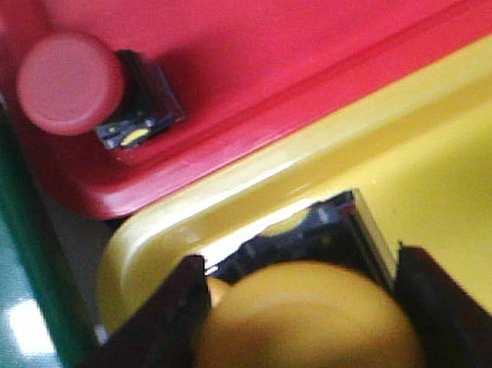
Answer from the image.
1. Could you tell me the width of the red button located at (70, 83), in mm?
Around 36 millimeters across.
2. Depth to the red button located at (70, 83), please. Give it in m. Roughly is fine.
I'd say 0.21 meters.
